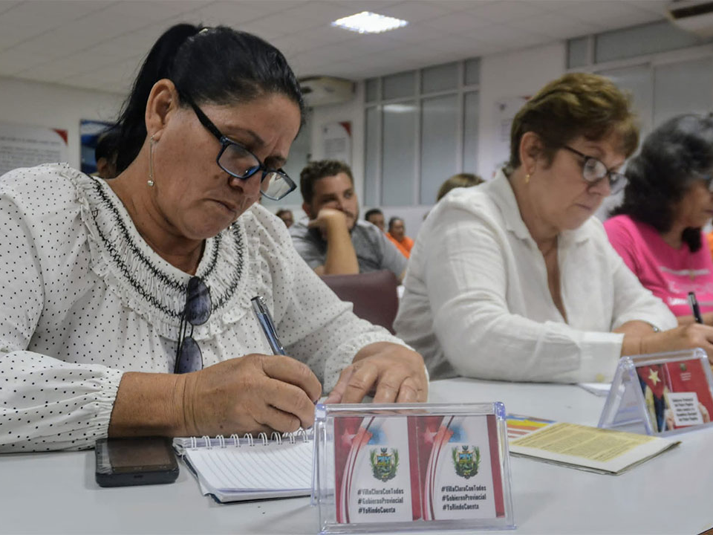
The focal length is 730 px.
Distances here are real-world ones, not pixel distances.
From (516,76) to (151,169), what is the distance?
7672mm

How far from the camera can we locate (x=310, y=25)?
7.27 meters

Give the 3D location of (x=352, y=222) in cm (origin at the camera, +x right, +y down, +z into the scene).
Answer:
(-2, -23, 376)

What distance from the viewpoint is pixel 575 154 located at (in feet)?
5.83

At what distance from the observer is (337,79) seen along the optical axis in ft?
32.5

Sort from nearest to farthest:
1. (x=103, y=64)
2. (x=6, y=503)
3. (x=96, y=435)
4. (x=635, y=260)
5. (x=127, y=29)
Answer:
(x=6, y=503), (x=96, y=435), (x=635, y=260), (x=127, y=29), (x=103, y=64)

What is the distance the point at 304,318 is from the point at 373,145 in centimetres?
889

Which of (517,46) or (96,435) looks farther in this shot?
(517,46)

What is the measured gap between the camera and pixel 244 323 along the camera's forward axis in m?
1.30

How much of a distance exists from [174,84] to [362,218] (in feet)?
29.8

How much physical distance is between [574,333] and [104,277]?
0.93 meters

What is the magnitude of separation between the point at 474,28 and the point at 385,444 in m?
7.32

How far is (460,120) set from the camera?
906 centimetres

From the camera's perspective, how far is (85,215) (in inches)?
45.1

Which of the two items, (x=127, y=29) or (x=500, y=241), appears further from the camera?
(x=127, y=29)

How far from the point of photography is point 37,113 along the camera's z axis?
10.1m

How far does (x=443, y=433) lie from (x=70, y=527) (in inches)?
14.1

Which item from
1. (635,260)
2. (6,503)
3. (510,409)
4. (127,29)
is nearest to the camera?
(6,503)

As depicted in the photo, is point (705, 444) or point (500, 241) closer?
point (705, 444)

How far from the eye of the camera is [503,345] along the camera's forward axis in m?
1.52

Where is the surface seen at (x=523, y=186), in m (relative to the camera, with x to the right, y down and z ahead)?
(0.43, -0.21, 1.89)

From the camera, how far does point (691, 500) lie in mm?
778

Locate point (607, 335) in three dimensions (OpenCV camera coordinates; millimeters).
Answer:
(523, 142, 1531)
